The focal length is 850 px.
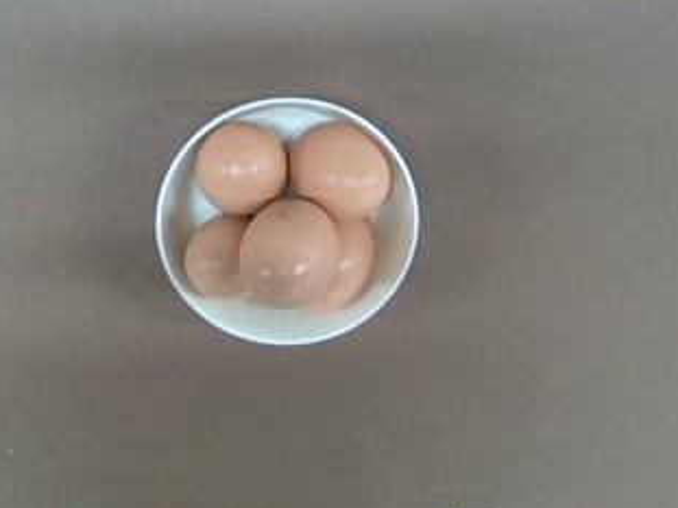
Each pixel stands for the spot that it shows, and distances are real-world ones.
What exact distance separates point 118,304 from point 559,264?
234 millimetres

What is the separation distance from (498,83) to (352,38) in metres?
0.08

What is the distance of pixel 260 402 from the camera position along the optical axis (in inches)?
18.52

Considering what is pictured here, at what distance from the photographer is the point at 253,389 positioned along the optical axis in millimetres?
467

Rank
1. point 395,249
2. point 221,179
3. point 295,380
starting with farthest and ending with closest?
point 295,380
point 395,249
point 221,179

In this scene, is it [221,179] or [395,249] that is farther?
[395,249]

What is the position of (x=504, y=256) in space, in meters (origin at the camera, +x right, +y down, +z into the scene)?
(0.086, 0.001, 0.452)

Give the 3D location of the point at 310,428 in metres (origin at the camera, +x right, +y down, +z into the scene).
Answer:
(-0.017, 0.098, 0.479)

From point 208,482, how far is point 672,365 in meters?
0.27

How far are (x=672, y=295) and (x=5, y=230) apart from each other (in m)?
0.35

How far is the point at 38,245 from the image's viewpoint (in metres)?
0.42

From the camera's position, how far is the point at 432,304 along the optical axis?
45.8 cm

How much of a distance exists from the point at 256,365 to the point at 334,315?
0.07 meters

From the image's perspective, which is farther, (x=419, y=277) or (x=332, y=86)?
(x=419, y=277)

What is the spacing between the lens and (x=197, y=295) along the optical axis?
39.6 centimetres

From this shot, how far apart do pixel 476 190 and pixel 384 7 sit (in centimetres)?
10.4

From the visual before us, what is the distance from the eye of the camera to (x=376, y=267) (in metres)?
0.41

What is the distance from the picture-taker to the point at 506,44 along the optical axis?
41.2 centimetres

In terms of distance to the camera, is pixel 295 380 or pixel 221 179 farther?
pixel 295 380

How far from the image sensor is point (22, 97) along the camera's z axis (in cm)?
39.7

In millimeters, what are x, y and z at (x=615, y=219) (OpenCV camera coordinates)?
(142, -18, 451)

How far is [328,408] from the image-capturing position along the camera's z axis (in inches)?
18.75

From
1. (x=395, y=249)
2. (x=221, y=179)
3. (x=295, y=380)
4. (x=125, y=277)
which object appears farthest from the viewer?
(x=295, y=380)
